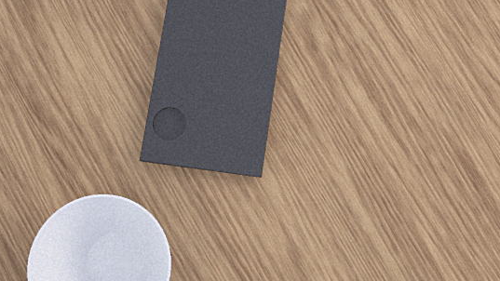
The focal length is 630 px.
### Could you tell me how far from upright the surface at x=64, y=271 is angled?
Approx. 33 degrees

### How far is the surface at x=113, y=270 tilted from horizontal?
Approx. 0 degrees

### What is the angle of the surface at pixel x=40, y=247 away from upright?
Approx. 26 degrees

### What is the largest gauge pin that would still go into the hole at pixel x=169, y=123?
Approx. 2.6cm

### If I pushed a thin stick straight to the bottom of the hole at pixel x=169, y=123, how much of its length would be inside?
Approx. 0.4cm

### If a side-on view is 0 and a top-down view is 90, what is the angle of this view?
Approx. 83 degrees

